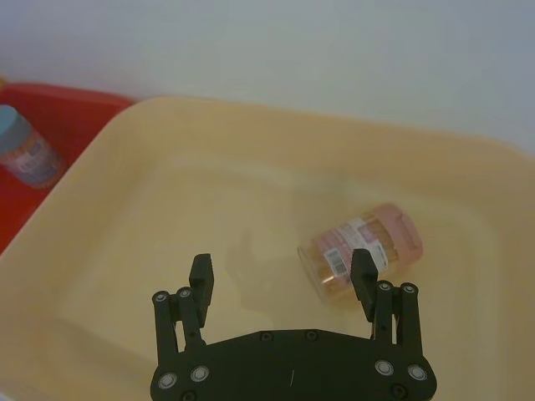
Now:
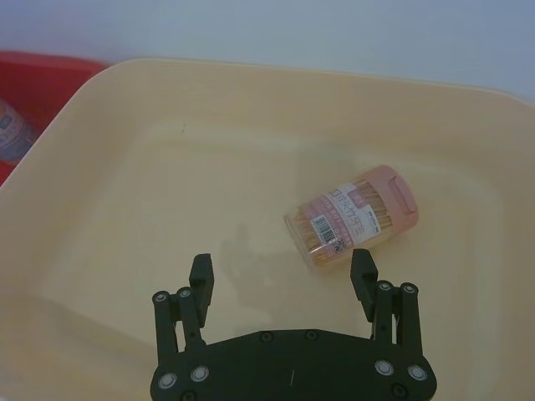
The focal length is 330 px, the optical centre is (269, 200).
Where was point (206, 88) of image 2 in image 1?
[226, 127]
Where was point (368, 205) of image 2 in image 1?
[376, 240]
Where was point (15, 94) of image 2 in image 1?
[43, 123]
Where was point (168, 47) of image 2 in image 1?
[194, 88]
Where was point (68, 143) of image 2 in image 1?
[96, 171]
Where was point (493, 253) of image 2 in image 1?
[493, 289]
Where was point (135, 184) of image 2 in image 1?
[154, 211]
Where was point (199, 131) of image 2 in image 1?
[216, 164]
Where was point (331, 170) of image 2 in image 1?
[340, 205]
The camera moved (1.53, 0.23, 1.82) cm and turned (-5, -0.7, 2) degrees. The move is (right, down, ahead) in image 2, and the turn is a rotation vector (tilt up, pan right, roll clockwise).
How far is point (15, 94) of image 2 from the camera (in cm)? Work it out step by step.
In image 1: (43, 123)
Lens distortion: small
Corrected for the turn = (43, 123) rotated by (5, 0.7, -2) degrees = (41, 101)
Shift in x = 41 - 15 = 26 px
Pixels from centre = 41 - 269 = -228 px
Depth = (focal length * move right - pixels from centre * move ahead) / shift = (330 * 1.53 - (-228) * 1.82) / 26 = (504.9 - (-414.96)) / 26 = 919.86 / 26 = 35.4 cm
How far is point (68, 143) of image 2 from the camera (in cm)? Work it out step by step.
In image 1: (96, 171)
Lens distortion: small
Corrected for the turn = (96, 171) rotated by (5, 0.7, -2) degrees = (98, 148)
Shift in x = 98 - 68 = 30 px
Pixels from centre = 98 - 269 = -171 px
Depth = (focal length * move right - pixels from centre * move ahead) / shift = (330 * 1.53 - (-171) * 1.82) / 30 = (504.9 - (-311.22)) / 30 = 816.12 / 30 = 27.2 cm
